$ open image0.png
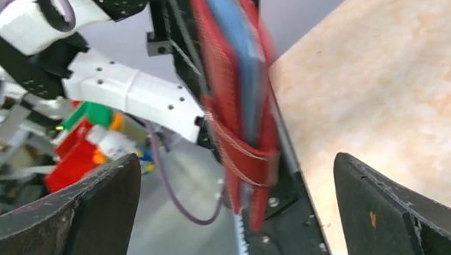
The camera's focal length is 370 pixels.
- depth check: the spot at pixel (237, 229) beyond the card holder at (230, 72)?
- Yes.
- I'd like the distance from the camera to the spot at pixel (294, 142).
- 59.1 cm.
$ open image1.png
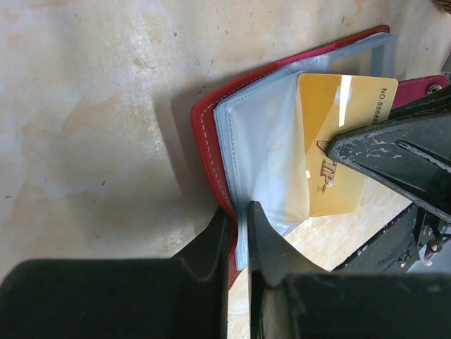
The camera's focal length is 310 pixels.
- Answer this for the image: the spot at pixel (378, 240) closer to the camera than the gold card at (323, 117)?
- No.
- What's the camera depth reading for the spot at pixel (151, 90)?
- 11.1 cm.
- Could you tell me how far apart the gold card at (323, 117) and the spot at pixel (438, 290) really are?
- 13.8 cm.
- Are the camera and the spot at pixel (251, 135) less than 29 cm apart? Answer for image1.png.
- Yes.
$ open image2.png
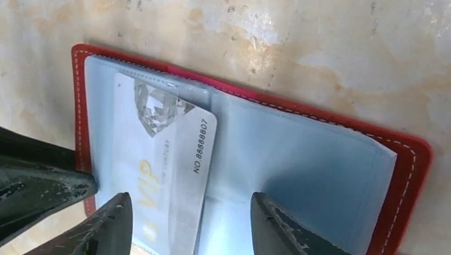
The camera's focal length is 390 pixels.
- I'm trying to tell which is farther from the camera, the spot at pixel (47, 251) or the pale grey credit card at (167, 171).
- The pale grey credit card at (167, 171).
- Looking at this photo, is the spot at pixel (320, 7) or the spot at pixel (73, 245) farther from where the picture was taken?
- The spot at pixel (320, 7).
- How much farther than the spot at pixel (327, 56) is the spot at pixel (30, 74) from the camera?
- 11.0 cm.
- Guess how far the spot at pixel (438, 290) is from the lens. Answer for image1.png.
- 3.1 cm.
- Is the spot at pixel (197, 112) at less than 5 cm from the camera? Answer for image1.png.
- No.
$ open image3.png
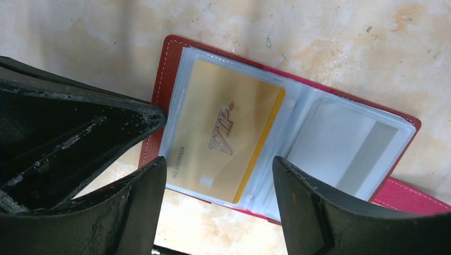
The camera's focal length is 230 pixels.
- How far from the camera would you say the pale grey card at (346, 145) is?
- 14.3 cm.
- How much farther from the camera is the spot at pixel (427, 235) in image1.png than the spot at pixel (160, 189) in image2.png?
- 20.4 cm.
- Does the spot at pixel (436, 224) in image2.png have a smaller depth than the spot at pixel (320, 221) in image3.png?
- No.
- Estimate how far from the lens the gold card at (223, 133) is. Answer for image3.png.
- 14.7 cm.
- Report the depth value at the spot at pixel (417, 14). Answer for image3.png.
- 11.9 cm.
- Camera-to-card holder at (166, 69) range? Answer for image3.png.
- 14.0 cm.
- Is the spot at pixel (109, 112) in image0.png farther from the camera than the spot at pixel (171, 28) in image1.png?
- Yes.
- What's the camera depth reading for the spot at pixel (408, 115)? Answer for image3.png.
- 13.8 cm.
